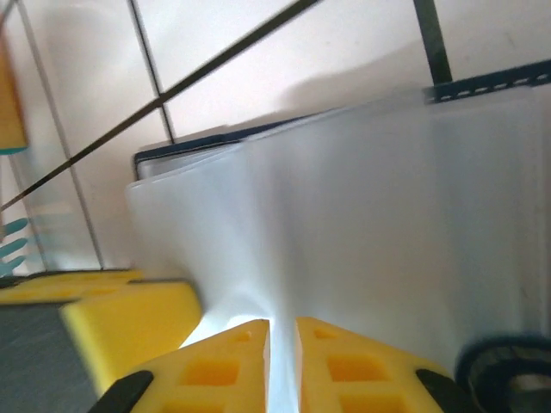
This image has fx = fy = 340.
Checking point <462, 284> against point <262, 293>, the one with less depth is point <462, 284>.
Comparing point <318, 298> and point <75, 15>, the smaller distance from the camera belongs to point <318, 298>.
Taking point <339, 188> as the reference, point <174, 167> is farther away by 47 mm.
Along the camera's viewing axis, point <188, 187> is 129 mm out.
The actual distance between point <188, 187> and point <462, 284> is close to 95 mm.
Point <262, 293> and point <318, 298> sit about 23 mm from each other.
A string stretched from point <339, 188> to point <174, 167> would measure 75 mm.
